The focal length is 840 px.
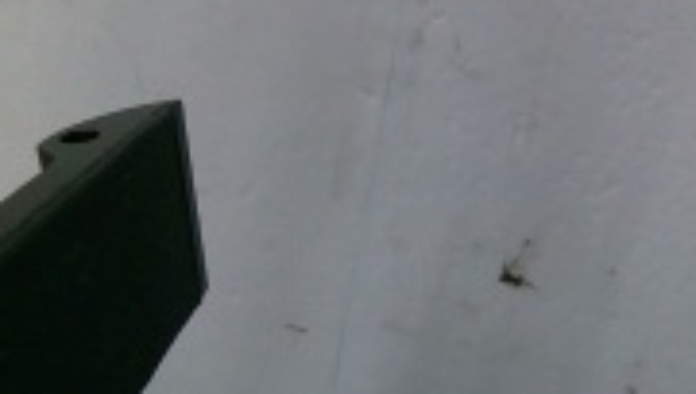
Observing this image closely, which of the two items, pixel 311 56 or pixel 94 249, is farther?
pixel 311 56

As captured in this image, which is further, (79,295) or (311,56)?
(311,56)

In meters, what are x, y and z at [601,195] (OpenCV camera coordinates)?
(0.063, 0.000, 0.205)

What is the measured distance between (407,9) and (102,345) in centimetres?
14.0

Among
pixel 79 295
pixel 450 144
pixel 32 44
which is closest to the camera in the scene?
pixel 79 295

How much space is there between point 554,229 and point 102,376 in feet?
0.472

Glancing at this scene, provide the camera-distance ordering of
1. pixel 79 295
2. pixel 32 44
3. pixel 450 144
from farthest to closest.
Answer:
pixel 32 44 → pixel 450 144 → pixel 79 295

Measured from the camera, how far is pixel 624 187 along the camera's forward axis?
0.203m

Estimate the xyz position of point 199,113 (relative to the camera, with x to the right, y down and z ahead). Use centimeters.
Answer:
(-3.7, -2.2, 22.5)

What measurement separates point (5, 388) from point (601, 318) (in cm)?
16.6

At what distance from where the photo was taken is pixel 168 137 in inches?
3.86

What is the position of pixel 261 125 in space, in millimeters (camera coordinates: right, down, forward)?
(-21, -18, 221)

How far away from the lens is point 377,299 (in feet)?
0.733

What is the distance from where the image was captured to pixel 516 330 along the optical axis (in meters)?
0.217

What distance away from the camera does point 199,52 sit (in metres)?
0.221

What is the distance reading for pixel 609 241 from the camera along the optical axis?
20.7 centimetres

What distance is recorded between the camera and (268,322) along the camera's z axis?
0.231 meters

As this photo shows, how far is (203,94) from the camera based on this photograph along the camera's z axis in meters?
0.223

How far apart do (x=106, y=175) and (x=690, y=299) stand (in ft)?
0.536

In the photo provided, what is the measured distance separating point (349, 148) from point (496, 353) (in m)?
0.065

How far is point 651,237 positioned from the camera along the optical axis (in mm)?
204

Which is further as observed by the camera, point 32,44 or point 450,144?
point 32,44
